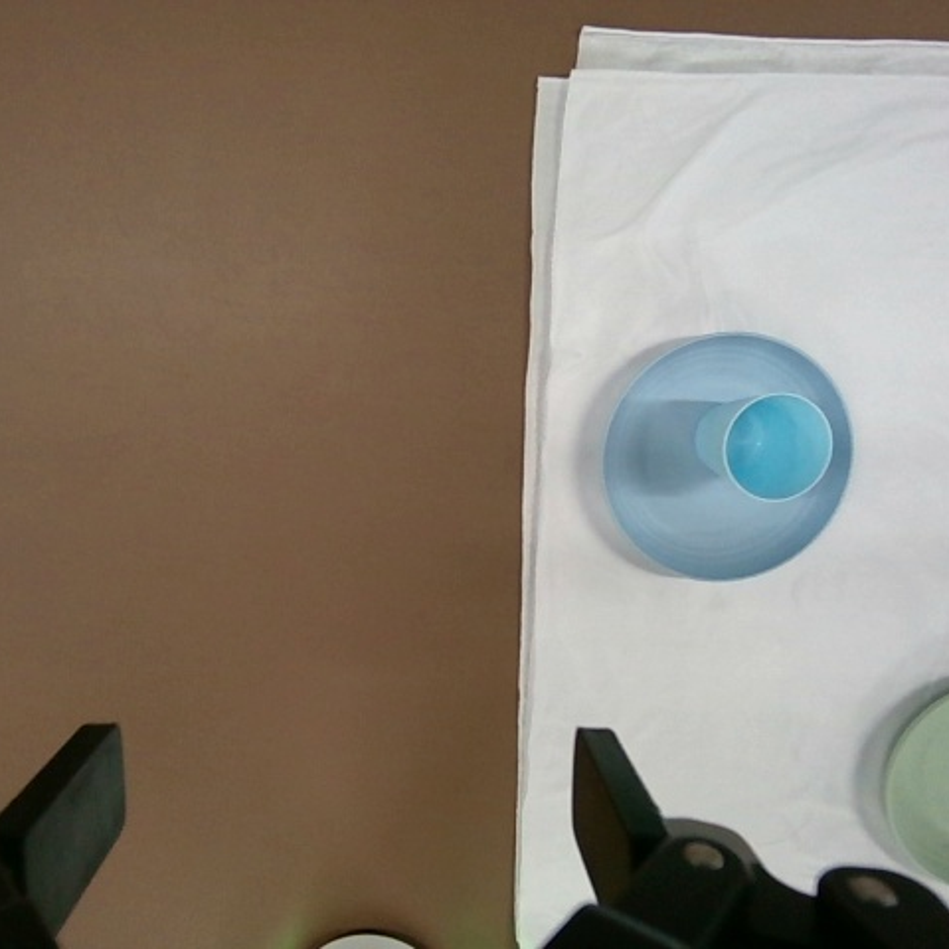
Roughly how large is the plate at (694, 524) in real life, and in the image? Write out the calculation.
Real size ≈ 19.8 cm
Opposite edges: (603, 456), (851, 456)
Apparent size = 851 − 603 = 248 px
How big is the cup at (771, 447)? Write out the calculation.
Real size ≈ 9.5 cm
Opposite edges: (696, 447), (831, 447)
Apparent size = 831 − 696 = 135 px
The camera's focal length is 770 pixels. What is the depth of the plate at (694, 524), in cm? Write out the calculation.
Depth = focal length × real size ÷ apparent size = 770 × 19.8 ÷ 248 = 61.5 cm
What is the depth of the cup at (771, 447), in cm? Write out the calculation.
Depth = focal length × real size ÷ apparent size = 770 × 9.5 ÷ 135 = 54.2 cm
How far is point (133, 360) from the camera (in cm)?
61.2
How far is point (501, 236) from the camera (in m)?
0.596
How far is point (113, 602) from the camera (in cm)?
63.5
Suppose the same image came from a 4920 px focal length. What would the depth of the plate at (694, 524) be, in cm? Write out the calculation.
Depth = focal length × real size ÷ apparent size = 4920 × 19.8 ÷ 248 = 392.8 cm
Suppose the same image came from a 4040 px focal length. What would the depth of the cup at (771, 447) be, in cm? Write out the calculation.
Depth = focal length × real size ÷ apparent size = 4040 × 9.5 ÷ 135 = 284.3 cm
